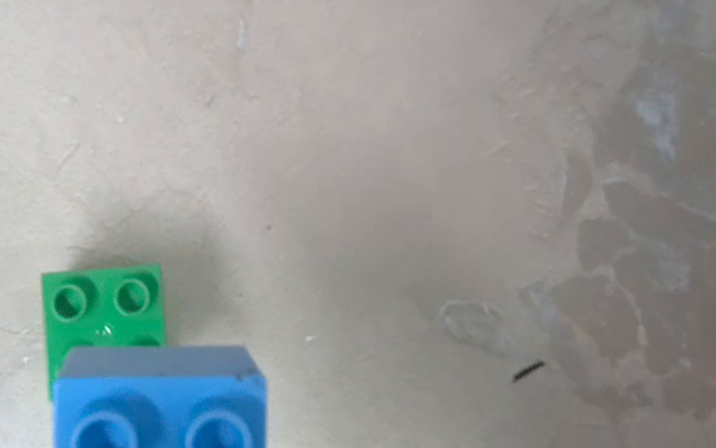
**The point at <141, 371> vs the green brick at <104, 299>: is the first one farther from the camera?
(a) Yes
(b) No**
b

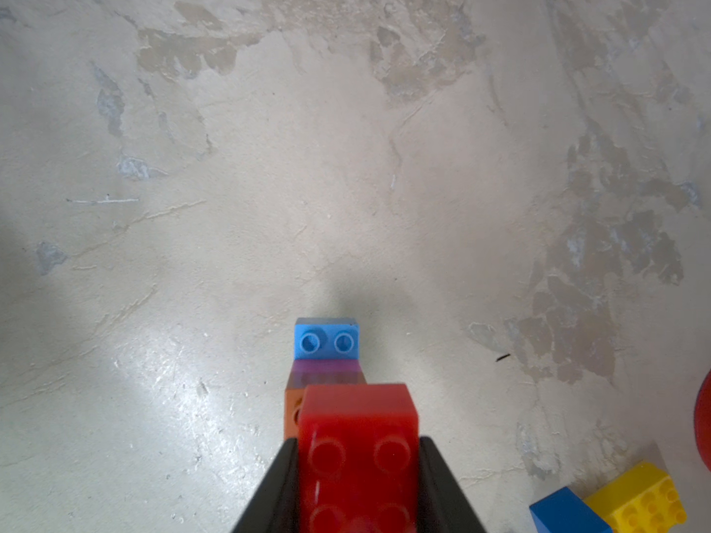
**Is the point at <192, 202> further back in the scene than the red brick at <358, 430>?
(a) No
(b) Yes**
b

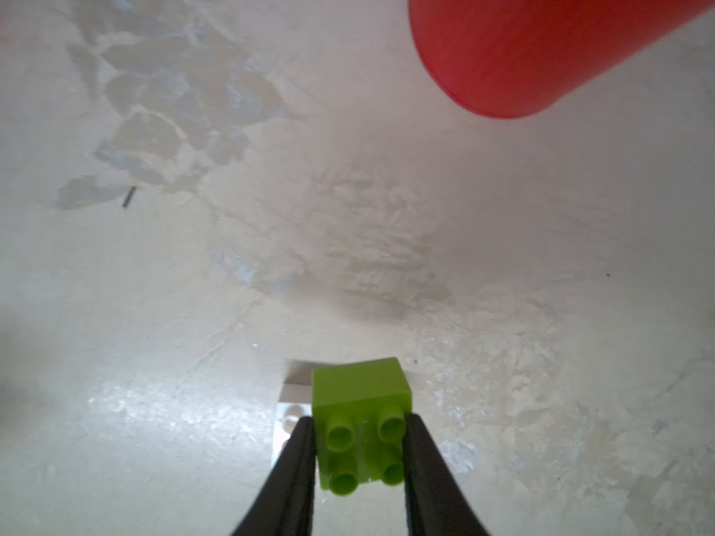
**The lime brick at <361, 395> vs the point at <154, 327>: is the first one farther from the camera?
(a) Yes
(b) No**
b

